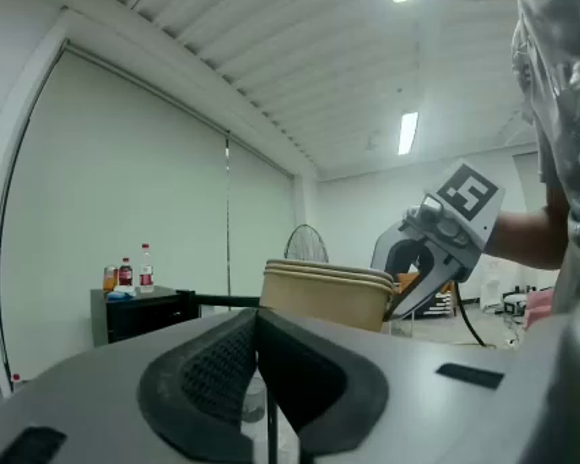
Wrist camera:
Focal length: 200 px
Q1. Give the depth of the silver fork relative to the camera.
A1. no silver fork in view

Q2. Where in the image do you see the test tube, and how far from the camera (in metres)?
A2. not in this picture

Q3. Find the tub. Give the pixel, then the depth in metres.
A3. (x=327, y=292), 0.22m

